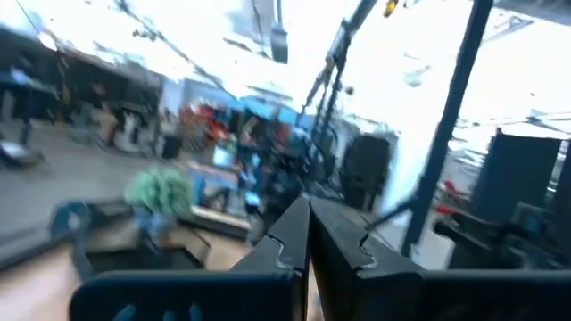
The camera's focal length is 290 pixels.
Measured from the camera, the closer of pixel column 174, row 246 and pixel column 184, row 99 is pixel column 174, row 246.
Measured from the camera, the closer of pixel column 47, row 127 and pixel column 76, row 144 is pixel column 47, row 127.
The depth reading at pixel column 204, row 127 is 15.4 ft.
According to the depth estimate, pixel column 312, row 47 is 13.9 ft from the camera.
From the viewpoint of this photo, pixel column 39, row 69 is 12.6 ft away.
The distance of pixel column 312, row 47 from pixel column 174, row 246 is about 13.5 ft.
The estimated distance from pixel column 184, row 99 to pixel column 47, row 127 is 6.3 ft.
